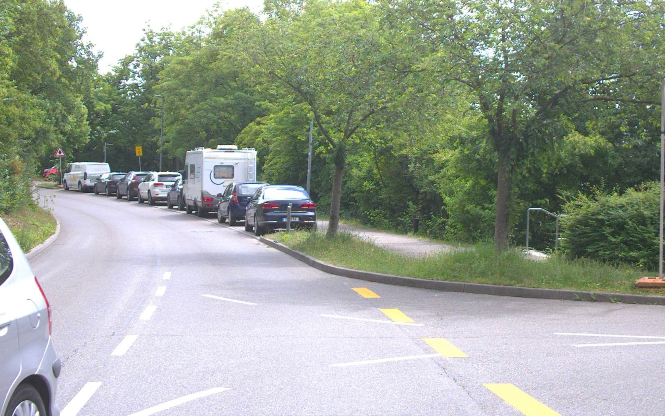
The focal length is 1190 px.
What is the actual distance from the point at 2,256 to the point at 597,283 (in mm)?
12821

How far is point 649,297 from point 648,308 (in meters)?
0.29

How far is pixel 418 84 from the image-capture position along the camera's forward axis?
2051 cm

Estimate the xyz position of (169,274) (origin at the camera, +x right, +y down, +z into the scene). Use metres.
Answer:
(-2.77, 1.21, 20.43)

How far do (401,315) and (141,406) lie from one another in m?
6.72

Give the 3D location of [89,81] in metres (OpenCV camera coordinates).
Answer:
(-8.40, -4.22, 41.41)

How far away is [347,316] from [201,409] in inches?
254

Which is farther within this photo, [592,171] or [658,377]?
[592,171]

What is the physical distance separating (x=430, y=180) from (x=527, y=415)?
27.5m

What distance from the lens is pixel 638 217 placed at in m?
22.0

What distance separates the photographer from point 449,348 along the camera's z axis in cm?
1180

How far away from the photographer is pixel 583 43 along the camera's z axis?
676 inches

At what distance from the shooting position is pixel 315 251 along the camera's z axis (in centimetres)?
2507

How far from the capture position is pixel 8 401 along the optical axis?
554 centimetres

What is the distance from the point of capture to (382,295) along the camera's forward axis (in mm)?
17335

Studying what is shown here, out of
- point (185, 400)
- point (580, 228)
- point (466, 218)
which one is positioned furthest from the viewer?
point (466, 218)

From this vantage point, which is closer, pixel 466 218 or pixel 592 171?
pixel 592 171

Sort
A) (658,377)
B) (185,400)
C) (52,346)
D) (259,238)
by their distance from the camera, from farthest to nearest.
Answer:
(259,238)
(658,377)
(185,400)
(52,346)

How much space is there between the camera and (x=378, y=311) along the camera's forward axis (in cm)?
1549

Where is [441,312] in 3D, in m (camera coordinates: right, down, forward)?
(1.42, 1.38, 15.17)

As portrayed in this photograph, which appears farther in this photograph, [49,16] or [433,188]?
[433,188]

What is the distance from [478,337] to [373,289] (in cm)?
538

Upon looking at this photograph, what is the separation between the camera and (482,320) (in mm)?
14331
